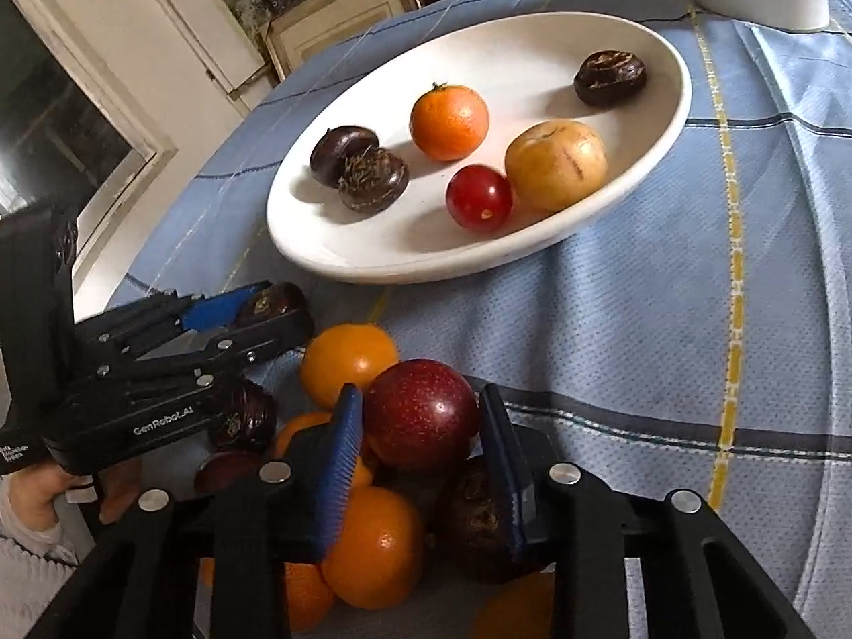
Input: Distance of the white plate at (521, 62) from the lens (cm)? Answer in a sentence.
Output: The white plate at (521, 62) sits 26.6cm from the camera.
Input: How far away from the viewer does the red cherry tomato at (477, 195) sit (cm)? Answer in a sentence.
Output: In camera coordinates, the red cherry tomato at (477, 195) has a depth of 16.3cm.
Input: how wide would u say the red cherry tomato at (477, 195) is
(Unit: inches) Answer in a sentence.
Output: The true width of the red cherry tomato at (477, 195) is 1.1in.
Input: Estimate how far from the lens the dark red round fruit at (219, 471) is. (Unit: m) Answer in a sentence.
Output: The distance from the camera to the dark red round fruit at (219, 471) is 0.134m.
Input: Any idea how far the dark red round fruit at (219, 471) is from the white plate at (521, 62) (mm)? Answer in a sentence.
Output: The dark red round fruit at (219, 471) and the white plate at (521, 62) sit about 311mm from each other.
